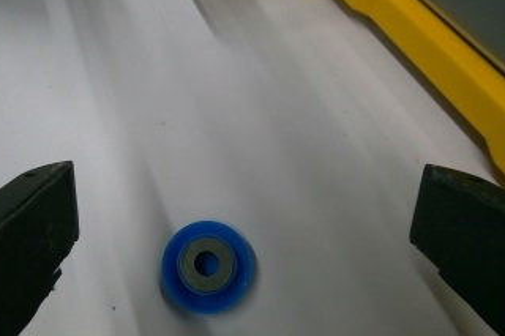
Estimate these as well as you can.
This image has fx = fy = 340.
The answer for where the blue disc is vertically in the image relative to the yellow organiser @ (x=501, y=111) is down.
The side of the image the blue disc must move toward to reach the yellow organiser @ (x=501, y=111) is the right.
